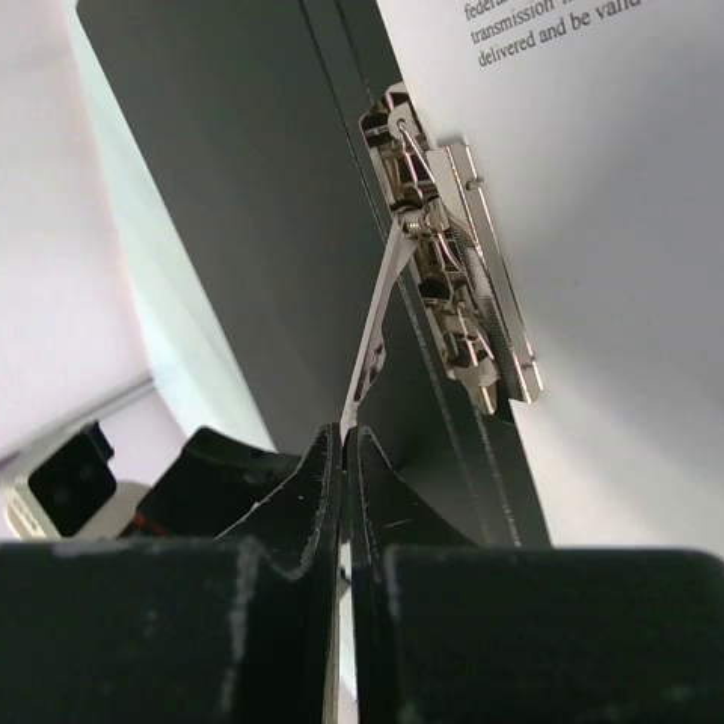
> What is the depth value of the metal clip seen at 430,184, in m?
Roughly 0.145 metres from the viewpoint.
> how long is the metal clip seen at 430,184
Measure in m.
Around 0.088 metres, longest side.
